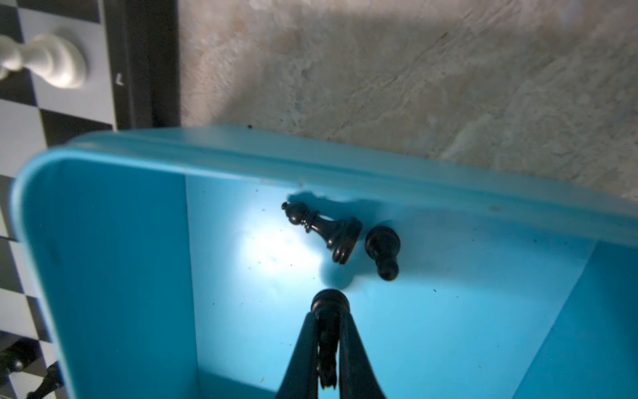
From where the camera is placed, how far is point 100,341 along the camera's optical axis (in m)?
0.073

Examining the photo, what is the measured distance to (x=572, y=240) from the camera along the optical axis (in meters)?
0.095

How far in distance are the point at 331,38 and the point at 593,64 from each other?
0.094 m

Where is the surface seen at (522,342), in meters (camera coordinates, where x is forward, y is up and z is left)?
(0.112, -0.069, -0.098)

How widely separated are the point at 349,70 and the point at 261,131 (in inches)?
1.68

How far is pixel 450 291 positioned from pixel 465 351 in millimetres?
37

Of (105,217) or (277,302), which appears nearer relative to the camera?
(105,217)

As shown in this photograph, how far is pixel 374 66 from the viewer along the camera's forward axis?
86 millimetres

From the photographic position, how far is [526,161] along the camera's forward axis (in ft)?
0.298

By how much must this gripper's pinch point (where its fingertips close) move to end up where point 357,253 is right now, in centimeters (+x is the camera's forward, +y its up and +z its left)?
(1.3, 2.5, -1.5)

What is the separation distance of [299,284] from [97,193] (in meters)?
0.085

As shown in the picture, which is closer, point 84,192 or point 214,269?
point 84,192

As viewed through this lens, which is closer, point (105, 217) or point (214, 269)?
point (105, 217)

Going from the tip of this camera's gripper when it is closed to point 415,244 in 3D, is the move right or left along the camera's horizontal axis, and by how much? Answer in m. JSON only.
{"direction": "right", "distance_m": 0.041}

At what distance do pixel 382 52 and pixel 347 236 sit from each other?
0.067m

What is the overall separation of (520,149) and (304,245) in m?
0.099

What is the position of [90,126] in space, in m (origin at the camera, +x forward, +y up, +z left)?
(0.088, 0.026, 0.094)

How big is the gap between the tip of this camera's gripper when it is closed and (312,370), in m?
0.030

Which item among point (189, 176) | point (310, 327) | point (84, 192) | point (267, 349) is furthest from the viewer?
point (267, 349)

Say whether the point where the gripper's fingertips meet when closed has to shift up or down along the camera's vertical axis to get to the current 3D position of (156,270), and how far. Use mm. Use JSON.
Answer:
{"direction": "up", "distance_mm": 21}

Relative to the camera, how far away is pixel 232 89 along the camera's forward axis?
9.4 cm

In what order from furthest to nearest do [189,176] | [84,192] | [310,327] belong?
[189,176]
[310,327]
[84,192]

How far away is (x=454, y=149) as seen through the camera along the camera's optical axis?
3.63 inches

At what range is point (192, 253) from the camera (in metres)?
0.115

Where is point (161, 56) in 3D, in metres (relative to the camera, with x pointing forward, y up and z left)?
(0.086, 0.050, 0.064)

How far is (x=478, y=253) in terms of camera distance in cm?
10.1

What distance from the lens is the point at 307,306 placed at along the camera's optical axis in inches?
4.70
